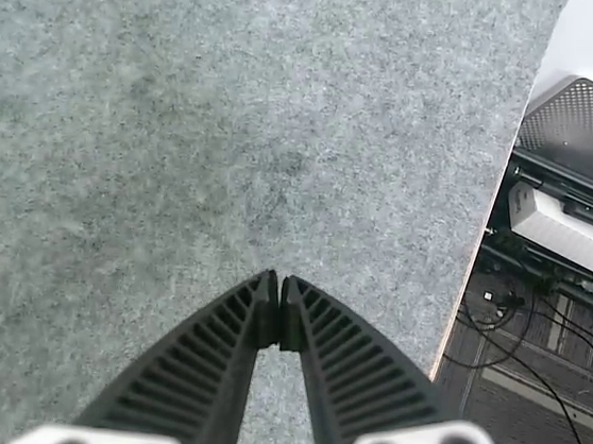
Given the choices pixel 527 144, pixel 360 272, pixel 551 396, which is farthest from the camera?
pixel 551 396

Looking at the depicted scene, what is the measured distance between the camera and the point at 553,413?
3.464 feet

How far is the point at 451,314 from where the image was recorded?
0.232m

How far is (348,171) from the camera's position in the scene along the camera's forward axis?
234 mm

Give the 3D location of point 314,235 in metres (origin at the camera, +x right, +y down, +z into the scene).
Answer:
(0.008, 0.006, 0.224)

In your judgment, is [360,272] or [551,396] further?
[551,396]

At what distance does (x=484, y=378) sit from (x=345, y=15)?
97.9 centimetres

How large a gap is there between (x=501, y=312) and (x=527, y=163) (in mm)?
371

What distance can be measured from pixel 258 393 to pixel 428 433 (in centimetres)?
14.0

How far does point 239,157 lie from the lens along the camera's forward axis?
0.734 feet

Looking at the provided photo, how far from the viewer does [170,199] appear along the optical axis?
21.4 cm

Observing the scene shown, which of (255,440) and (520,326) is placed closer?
(255,440)

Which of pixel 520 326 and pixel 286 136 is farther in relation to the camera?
pixel 520 326

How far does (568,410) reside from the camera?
1.064 metres

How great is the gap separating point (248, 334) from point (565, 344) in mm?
1181

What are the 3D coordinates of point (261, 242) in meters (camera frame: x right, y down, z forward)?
(-0.016, 0.009, 0.219)

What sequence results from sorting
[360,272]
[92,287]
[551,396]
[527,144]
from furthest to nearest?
[551,396], [527,144], [360,272], [92,287]

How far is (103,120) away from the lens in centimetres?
21.5

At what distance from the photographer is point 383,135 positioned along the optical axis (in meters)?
0.241

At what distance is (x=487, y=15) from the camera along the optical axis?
0.267 meters

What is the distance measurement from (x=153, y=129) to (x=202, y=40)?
0.051m

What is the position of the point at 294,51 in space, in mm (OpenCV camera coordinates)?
(-1, -86, 240)

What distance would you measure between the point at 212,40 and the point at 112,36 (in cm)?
4.6
